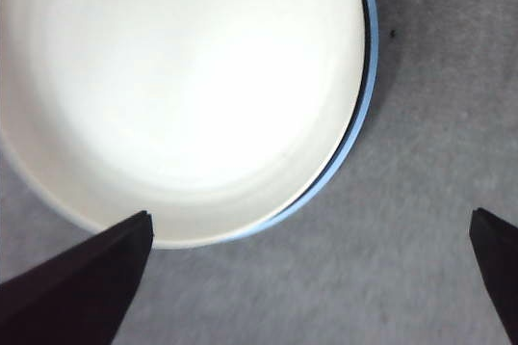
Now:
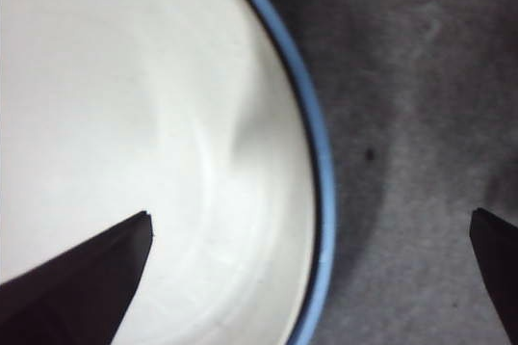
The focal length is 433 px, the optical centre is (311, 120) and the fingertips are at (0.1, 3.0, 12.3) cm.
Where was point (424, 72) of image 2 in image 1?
out of view
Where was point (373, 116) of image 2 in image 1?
[395, 7]
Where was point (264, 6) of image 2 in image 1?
out of view
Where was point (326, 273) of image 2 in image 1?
[366, 102]
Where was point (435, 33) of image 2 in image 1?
out of view
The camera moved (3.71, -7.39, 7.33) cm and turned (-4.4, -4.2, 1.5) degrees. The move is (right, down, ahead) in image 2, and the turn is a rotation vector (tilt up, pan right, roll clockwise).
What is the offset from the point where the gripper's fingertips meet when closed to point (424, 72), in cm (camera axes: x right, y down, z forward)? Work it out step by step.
In image 1: out of view, so can't triangulate
Estimated depth ~ 13.2 cm
Right of the camera = (x - centre x) * depth / focal length = (424 - 311) * 13.2 / 433 = 3.4 cm
Down from the camera = (y - centre y) * depth / focal length = (72 - 120) * 13.2 / 433 = -1.5 cm
From the fingertips = (right, down, depth) - fingertips = (3.4, -1.5, 13.2) - (0.1, 3.0, 12.3) = (3.3, -4.5, 0.9) cm
Between the fingers? no
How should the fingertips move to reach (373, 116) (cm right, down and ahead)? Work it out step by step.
In image 1: (395, 7)
Lens distortion: small
With the camera's turn undone = (395, 7) rotated by (4.4, 4.2, -1.5) degrees = (427, -34)
Disparity in y = -34 - 116 = -150 px
Pixels from centre = -34 - 120 = -154 px
Depth = (focal length * move down - pixels from centre * move ahead) / disparity = (433 * (-7.39) - (-154) * 7.33) / (-150) = (-3199.87 - (-1128.82)) / (-150) = -2071.05 / (-150) = 13.8 cm
Right of the camera = (x - centre x) * depth / focal length = (373 - 311) * 13.8 / 433 = 2.0 cm
Down from the camera = (y - centre y) * depth / focal length = (116 - 120) * 13.8 / 433 = -0.1 cm
From the fingertips = (right, down, depth) - fingertips = (2.0, -0.1, 13.8) - (0.1, 3.0, 12.3) = (1.9, -3.1, 1.5) cm
Between the fingers? no
